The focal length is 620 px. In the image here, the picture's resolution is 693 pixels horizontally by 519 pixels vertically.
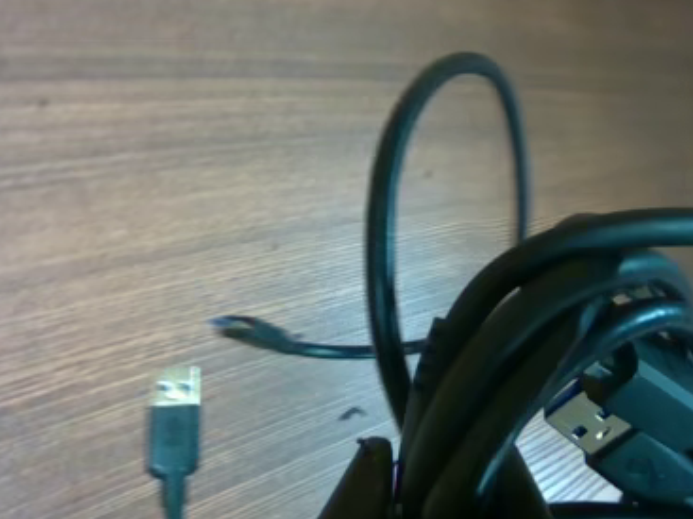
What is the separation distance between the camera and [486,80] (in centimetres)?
50.6

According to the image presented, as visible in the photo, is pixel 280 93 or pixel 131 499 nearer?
pixel 131 499

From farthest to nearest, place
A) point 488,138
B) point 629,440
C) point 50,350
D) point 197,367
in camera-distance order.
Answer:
point 488,138 → point 197,367 → point 50,350 → point 629,440

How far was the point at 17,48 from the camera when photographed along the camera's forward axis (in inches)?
13.05

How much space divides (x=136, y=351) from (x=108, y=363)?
0.01 meters

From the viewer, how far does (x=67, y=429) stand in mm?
319

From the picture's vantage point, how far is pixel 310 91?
0.41 meters

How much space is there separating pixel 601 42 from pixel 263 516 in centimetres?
54.5

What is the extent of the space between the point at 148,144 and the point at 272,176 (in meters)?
0.07

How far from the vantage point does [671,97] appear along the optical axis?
66.7 centimetres

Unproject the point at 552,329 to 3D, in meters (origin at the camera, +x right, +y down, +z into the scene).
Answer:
(0.030, 0.010, 0.085)

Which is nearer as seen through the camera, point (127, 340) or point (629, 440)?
point (629, 440)

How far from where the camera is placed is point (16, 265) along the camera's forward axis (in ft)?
1.04

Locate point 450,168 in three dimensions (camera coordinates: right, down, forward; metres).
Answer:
(0.082, -0.070, 0.471)

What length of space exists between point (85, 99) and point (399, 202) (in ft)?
0.67

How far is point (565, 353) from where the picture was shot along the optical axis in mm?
83

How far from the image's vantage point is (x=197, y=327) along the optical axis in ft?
1.17

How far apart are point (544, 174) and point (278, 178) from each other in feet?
0.84

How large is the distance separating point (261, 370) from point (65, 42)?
8.11 inches

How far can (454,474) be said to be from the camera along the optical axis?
7.6cm

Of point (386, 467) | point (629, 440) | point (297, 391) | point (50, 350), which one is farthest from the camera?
point (297, 391)

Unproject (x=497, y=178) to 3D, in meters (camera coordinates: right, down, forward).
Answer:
(0.126, -0.067, 0.497)

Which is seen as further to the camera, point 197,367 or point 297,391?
point 297,391
